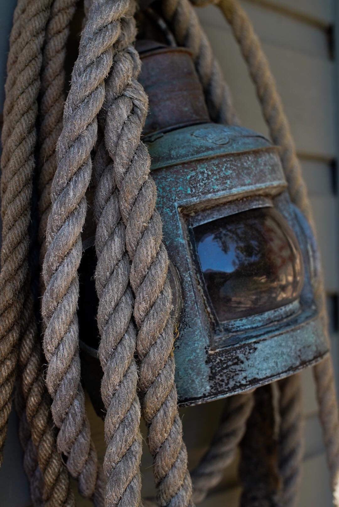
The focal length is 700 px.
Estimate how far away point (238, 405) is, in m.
0.842
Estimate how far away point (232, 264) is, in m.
0.655
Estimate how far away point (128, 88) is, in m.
0.629
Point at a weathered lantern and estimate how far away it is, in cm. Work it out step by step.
Pixel: (219, 245)
Endpoints: (181, 50), (250, 386)
Size in the image = sqrt((250 - 181)^2 + (386 - 50)^2) = 343 px
True size: about 32.7 cm
Distance from the camera = focal length * true size / size in the image = 700 * 32.7 / 343 = 66.7 cm
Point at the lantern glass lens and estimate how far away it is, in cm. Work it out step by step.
Pixel: (249, 263)
Endpoints: (233, 215), (265, 311)
Size in the image = sqrt((265 - 233)^2 + (311 - 215)^2) = 101 px
True size: about 9.6 cm
Distance from the camera = focal length * true size / size in the image = 700 * 9.6 / 101 = 66.5 cm
